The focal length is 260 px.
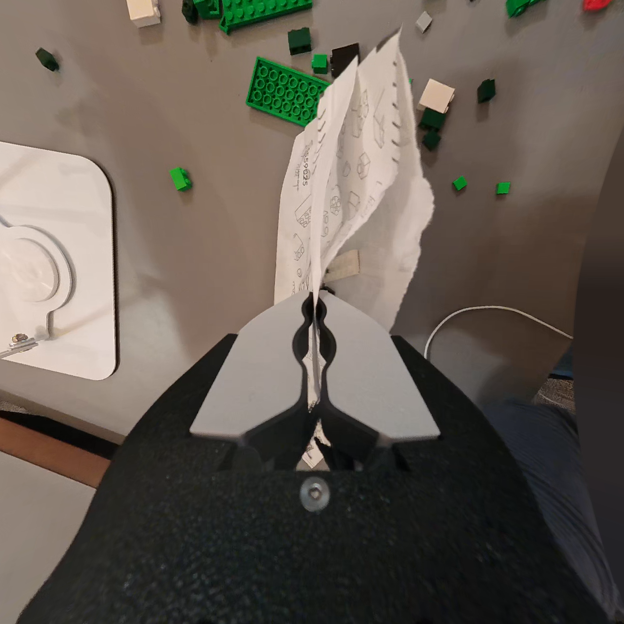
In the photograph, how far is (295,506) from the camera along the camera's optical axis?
48mm

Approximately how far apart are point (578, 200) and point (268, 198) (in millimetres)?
245

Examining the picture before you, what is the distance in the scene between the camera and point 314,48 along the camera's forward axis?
0.646 ft

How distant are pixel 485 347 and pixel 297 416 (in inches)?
9.22

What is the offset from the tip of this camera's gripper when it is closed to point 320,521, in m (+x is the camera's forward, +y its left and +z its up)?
(-0.098, -0.001, -0.046)

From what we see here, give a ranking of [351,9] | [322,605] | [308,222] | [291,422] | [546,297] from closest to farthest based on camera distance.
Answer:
[322,605]
[291,422]
[308,222]
[351,9]
[546,297]

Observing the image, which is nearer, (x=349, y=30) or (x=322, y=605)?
(x=322, y=605)

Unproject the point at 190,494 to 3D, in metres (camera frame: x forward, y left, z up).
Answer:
(0.049, 0.023, -0.034)

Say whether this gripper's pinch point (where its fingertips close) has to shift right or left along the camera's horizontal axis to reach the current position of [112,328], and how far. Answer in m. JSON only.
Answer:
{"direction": "left", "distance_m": 0.210}

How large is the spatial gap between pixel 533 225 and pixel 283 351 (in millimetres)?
238

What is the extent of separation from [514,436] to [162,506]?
0.24 metres

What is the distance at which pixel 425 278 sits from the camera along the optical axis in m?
0.23

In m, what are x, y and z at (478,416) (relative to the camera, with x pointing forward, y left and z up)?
(0.068, -0.043, -0.027)

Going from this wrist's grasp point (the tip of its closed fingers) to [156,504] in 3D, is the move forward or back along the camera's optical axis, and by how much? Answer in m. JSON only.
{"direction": "back", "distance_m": 0.093}

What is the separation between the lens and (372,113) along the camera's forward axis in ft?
0.35

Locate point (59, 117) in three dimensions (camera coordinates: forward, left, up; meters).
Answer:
(0.230, 0.222, 0.171)

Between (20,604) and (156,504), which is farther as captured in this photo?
(20,604)

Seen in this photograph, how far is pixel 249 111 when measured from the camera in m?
0.21

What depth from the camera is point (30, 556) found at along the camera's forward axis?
32.2 cm

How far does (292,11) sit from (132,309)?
0.942 feet

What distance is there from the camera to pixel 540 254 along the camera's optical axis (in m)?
0.21

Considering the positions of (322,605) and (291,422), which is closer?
(322,605)

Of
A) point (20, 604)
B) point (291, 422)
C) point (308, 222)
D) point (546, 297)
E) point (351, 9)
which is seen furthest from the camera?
point (20, 604)

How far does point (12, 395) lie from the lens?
0.32 meters

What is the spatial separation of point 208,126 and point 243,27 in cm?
7.3

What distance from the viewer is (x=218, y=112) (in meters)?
0.22

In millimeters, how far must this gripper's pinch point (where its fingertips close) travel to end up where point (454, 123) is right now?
180
